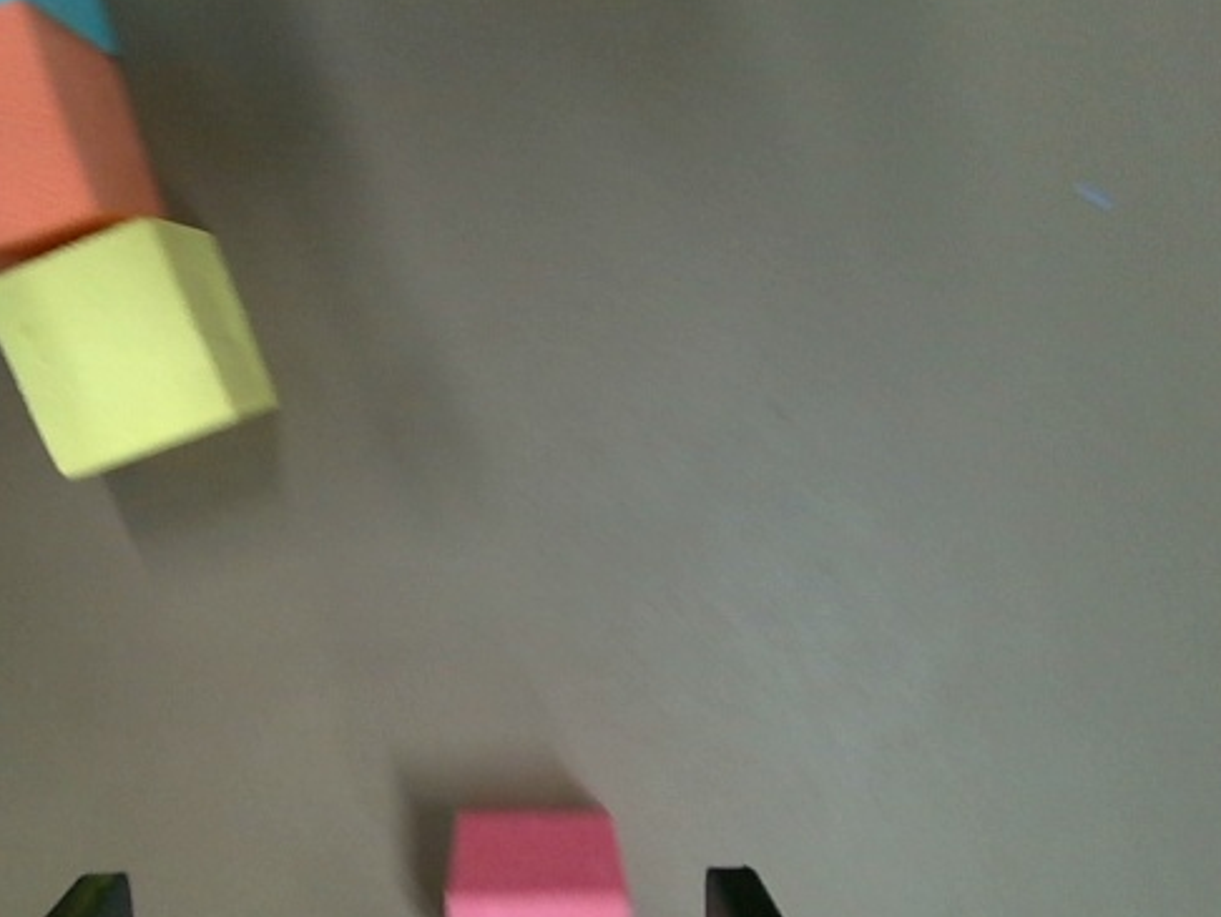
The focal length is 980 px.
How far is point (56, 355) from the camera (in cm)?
28.7
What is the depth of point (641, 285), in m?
0.338
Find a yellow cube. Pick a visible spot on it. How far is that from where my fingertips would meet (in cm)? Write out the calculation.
Where the fingertips would meet: pixel (422, 880), depth ≈ 16.4 cm
Yellow cube: pixel (124, 332), depth ≈ 28.5 cm
Forward = object depth − fingertip depth = 28.5 − 16.4 = 12.1 cm
Right of the fingertips ≈ -9.6 cm
Down from the fingertips ≈ -11.7 cm
Distance = √(forward² + right² + down²) = √(12.1² + (-9.6)² + (-11.7)²) = 19.4 cm
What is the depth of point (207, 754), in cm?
37.5
